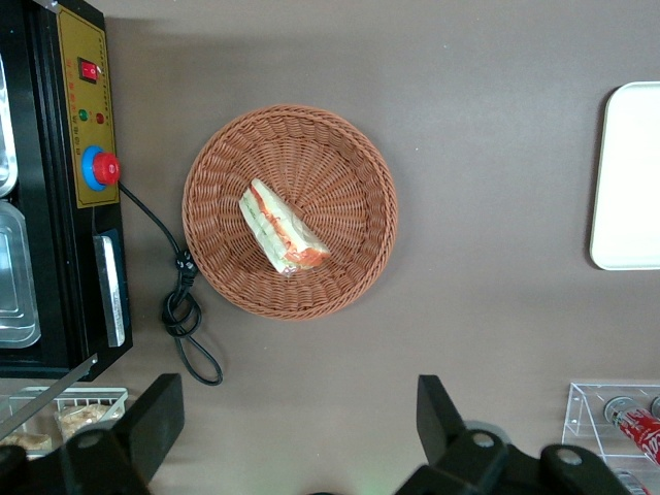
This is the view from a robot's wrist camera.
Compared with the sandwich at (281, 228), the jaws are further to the right in the image.
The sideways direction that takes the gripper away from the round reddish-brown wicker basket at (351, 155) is left.
